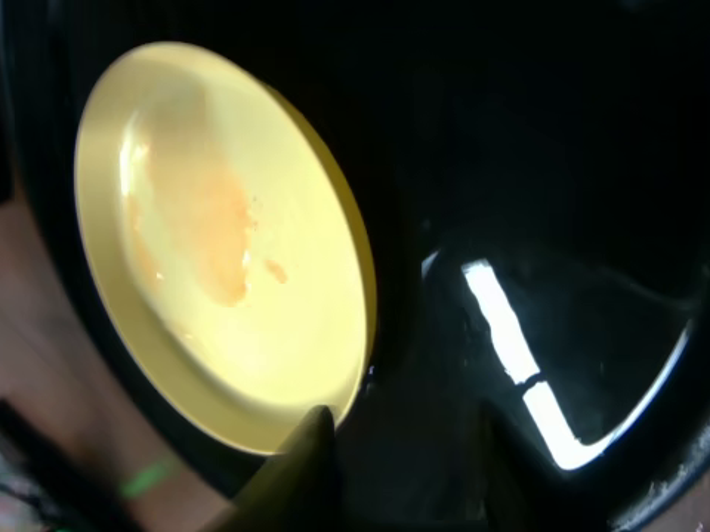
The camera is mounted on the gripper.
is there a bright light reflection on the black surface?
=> Yes, there is.
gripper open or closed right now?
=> It looks open, with a gap between the two dark fingertips at the bottom.
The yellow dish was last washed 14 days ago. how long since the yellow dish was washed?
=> It was last washed 14 days ago.
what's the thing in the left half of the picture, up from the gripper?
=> A shallow yellow dish
How far is the plate at (215, 237) from the end of the gripper fingers? No need to be exact.
=> Approximately 16 cm.
